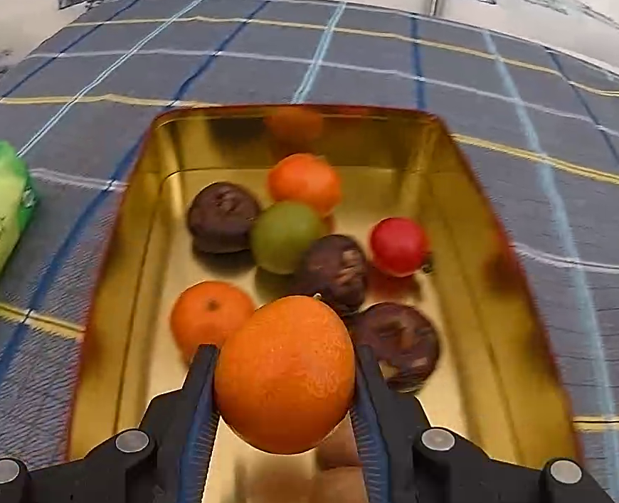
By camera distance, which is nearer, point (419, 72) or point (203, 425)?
point (203, 425)

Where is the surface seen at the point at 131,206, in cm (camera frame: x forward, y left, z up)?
(19.9, 8.6, 2.2)

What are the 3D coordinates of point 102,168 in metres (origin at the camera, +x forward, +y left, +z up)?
(0.280, 0.145, 0.058)

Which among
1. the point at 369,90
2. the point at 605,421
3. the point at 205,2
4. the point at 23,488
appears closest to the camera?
the point at 23,488

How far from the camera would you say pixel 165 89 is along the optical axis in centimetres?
35.7

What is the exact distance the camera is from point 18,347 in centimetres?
18.5

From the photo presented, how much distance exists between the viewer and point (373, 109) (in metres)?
0.254

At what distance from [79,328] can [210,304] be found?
0.079 meters

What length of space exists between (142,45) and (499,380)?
1.560 ft

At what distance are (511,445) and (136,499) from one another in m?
0.164

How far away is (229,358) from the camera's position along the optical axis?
100mm

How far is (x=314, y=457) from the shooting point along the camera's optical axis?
169 mm

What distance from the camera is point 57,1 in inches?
24.82

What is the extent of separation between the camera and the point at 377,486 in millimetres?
75

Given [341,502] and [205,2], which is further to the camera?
[205,2]

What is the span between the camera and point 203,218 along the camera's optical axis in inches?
8.72

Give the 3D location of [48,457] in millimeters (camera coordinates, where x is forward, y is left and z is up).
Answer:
(151, 112, -91)

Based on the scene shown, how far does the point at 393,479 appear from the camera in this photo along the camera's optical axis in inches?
2.74

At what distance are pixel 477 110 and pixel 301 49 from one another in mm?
194

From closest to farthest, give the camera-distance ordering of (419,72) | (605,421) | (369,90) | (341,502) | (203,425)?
(203,425), (341,502), (605,421), (369,90), (419,72)

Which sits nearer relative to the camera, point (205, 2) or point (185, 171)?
point (185, 171)

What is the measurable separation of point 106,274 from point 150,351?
0.162 feet

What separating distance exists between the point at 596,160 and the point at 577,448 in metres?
0.308
